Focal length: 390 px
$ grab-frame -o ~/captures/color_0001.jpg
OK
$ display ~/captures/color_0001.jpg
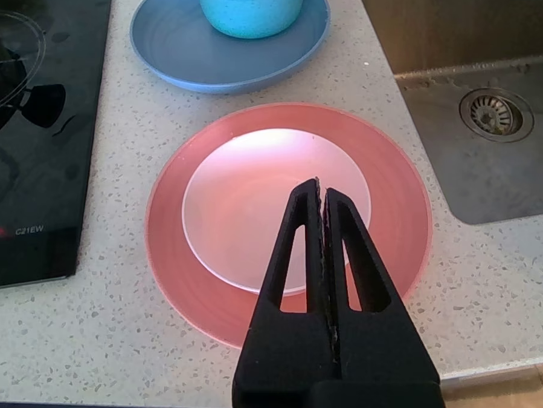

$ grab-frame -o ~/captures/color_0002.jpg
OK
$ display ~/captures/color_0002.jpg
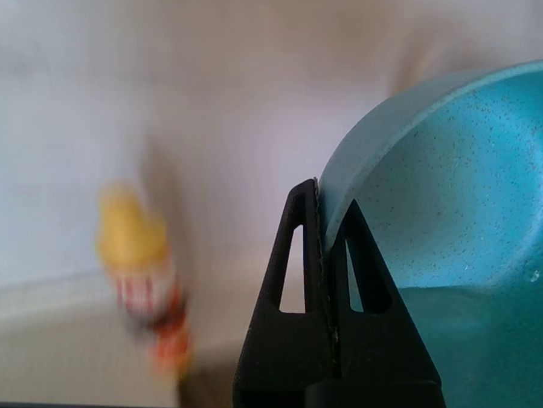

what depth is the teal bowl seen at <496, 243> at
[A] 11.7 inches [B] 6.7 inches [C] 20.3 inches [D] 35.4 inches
B
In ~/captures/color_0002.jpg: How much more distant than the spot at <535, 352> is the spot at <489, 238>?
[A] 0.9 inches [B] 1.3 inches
A
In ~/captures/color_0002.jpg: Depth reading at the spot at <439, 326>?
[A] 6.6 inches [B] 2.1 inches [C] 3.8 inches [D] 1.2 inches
A
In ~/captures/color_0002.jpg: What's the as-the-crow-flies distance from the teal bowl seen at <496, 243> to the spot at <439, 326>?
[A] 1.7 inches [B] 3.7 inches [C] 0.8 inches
A
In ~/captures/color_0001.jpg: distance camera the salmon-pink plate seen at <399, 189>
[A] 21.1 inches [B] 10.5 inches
B
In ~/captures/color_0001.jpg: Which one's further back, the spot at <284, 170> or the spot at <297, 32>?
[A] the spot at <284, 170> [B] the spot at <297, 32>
B
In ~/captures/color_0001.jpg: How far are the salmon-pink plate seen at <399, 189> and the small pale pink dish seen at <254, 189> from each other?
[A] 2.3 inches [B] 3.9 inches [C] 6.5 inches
B
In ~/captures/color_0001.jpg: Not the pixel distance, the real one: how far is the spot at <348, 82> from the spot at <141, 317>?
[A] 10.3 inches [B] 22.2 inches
A
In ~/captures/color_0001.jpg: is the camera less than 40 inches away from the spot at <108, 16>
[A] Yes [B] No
A
